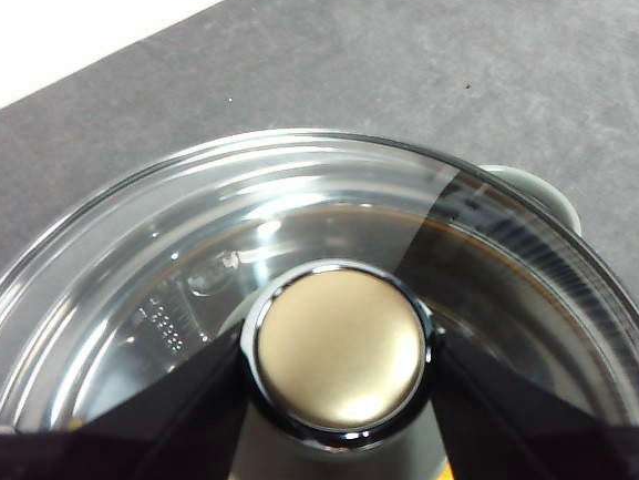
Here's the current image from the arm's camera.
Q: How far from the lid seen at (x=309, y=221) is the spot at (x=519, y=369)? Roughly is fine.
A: 10 cm.
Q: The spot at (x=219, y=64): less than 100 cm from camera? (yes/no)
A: Yes.
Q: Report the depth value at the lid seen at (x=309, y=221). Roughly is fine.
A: 20 cm.
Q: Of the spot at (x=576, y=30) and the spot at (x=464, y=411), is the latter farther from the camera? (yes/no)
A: No.
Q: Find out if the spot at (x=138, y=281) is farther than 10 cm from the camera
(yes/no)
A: Yes.
